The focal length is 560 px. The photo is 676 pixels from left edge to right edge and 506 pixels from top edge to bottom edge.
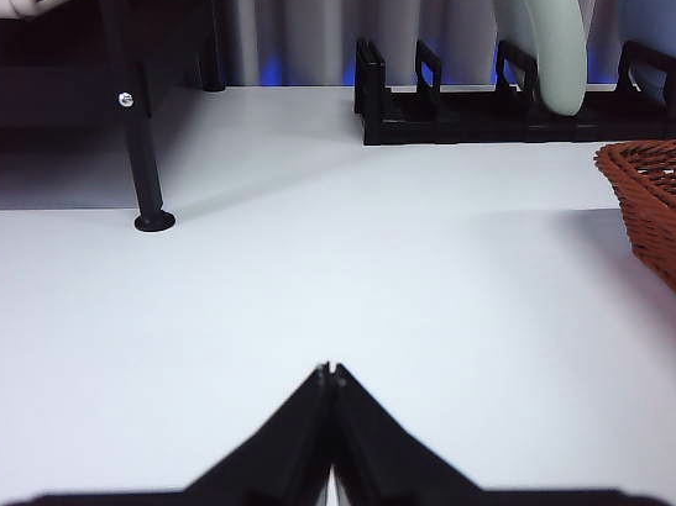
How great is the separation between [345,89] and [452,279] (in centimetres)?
44.4

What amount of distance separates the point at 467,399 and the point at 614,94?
1.751 ft

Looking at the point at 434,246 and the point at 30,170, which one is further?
the point at 30,170

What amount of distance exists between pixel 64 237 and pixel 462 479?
0.380 metres

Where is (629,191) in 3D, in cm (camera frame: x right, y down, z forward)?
(17.4, -3.6, 34.0)

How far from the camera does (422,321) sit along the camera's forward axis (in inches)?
12.70

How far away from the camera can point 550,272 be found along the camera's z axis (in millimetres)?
370

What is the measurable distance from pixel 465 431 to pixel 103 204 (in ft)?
1.072

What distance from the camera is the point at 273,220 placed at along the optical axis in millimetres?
424

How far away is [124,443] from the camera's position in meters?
0.243

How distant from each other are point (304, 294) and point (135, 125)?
153 mm

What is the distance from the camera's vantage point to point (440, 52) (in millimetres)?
779

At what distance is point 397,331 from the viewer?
314mm

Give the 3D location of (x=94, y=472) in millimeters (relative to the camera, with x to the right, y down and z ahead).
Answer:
(-101, 91, 230)

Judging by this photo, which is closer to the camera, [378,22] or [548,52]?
[548,52]

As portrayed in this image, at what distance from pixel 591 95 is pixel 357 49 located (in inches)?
10.83

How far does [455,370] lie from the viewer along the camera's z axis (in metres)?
0.287

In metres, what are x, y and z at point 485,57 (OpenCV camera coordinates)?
(0.195, -0.260, 0.760)

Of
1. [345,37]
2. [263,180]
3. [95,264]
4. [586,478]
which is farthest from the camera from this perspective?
[345,37]

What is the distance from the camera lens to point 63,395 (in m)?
0.266

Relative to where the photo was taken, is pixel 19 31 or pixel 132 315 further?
pixel 19 31

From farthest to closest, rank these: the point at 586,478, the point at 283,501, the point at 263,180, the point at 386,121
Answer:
the point at 386,121, the point at 263,180, the point at 586,478, the point at 283,501

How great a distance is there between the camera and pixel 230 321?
31.8 cm
